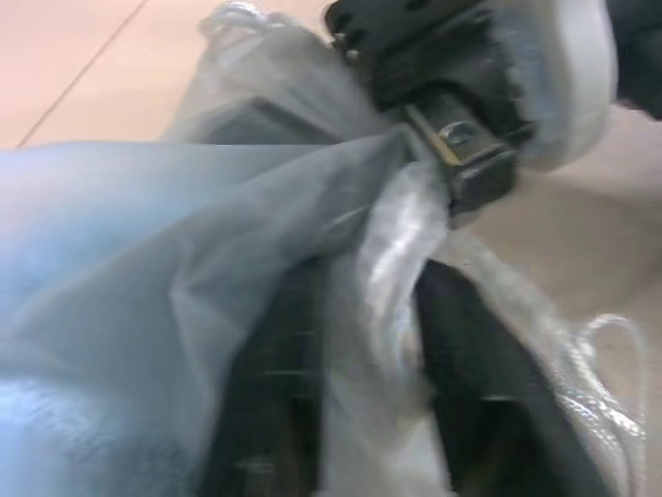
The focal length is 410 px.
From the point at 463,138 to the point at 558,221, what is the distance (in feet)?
0.290

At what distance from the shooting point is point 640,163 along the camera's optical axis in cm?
16.4

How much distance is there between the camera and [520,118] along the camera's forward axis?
0.086m

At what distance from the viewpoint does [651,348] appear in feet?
0.410

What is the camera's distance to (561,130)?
86mm

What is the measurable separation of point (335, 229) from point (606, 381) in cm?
9.5

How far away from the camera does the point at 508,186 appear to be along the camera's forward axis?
0.090 meters

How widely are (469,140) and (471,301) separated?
1.36 inches

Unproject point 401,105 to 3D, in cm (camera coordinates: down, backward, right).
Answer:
(-3.2, -9.0, 1.6)

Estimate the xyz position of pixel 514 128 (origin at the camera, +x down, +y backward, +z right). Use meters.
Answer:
(-0.026, -0.087, 0.039)

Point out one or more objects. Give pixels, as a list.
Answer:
- towel (72, 259)

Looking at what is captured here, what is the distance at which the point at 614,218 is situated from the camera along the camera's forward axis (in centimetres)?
15.1

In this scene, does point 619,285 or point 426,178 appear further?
point 619,285

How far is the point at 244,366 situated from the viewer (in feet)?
0.208

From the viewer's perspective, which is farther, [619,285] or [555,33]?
[619,285]

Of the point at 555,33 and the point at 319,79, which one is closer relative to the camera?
the point at 555,33

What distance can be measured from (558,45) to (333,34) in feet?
0.156

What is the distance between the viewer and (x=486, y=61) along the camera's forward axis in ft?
0.276
